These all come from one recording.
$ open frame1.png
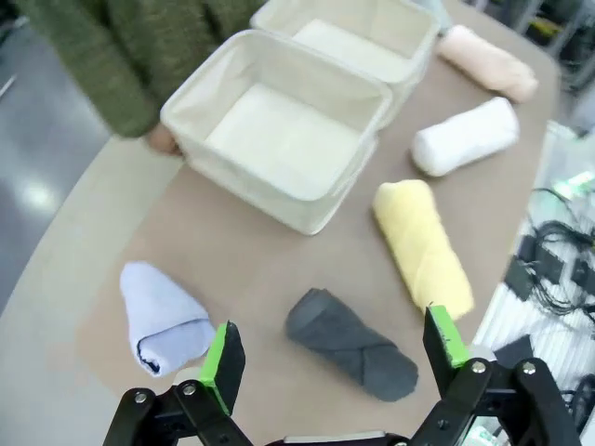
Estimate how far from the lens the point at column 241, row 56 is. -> 53.8 centimetres
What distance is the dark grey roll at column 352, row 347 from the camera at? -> 42.0 centimetres
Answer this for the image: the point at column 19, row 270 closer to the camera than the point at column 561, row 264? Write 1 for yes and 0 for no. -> 0
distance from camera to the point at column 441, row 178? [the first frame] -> 56.4 centimetres
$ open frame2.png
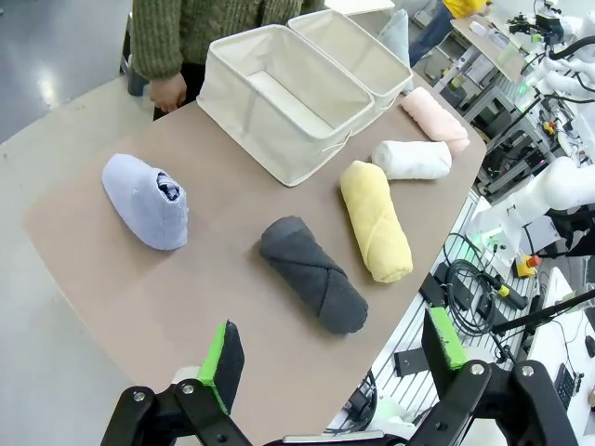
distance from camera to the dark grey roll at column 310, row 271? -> 49.3 centimetres
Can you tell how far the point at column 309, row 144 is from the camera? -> 53.5 centimetres
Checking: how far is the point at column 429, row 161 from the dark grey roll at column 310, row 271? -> 42.7 centimetres
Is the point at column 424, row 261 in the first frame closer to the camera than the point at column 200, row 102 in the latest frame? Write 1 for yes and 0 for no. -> 1
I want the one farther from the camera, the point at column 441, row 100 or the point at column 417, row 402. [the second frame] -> the point at column 441, row 100
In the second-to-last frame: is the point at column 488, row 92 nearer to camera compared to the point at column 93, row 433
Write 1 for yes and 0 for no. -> 1
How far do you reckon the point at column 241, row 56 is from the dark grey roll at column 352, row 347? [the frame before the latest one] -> 50.3 centimetres
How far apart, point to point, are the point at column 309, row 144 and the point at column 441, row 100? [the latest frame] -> 75.2 centimetres
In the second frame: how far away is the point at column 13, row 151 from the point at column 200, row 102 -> 136.7 centimetres
